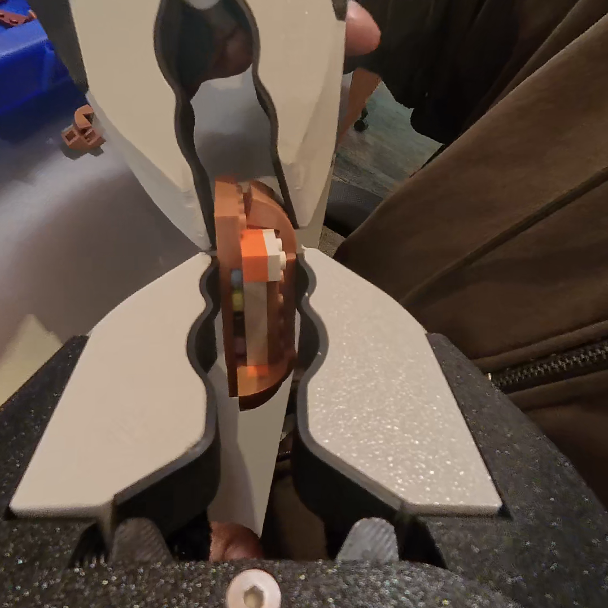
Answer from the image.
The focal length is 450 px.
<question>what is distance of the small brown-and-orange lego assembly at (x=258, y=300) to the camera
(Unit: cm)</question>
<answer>12.1cm</answer>
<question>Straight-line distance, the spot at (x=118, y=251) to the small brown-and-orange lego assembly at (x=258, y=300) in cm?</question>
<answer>12.5cm</answer>
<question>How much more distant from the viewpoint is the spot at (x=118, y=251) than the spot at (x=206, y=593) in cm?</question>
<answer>16.4cm</answer>
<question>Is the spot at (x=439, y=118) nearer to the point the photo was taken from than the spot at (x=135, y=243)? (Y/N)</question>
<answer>N</answer>
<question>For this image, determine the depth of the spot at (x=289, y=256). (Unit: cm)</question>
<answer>12.8cm</answer>
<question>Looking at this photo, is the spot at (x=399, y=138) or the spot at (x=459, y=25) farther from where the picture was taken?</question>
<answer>The spot at (x=399, y=138)</answer>
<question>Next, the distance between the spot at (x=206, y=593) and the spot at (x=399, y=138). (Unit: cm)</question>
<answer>257.4cm</answer>
